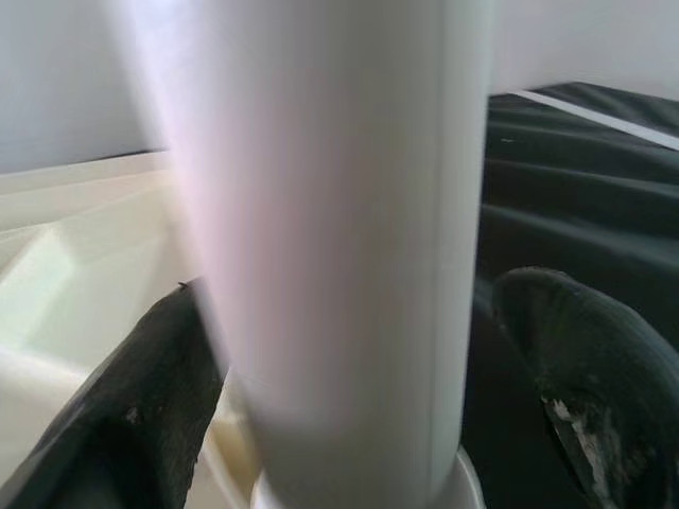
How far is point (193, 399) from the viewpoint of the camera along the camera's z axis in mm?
66

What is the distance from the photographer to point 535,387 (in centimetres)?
7.6

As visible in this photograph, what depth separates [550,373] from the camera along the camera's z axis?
0.075 m

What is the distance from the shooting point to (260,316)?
0.199 ft

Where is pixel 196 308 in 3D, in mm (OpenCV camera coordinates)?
(-25, 10, 73)

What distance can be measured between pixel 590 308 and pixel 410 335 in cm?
3.2

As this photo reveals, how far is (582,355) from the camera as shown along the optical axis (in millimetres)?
71

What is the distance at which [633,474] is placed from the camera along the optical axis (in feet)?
0.200

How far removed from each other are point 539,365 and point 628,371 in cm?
1.6

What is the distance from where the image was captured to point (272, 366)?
6.3 centimetres

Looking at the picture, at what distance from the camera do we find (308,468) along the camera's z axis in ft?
0.217

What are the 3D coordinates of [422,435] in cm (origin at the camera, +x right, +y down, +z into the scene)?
(1.2, 2.7, 6.3)

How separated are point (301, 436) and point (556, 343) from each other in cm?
4.6

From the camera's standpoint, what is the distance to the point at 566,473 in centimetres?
7.1

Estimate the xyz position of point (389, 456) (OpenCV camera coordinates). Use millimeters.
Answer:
(7, 30, 63)
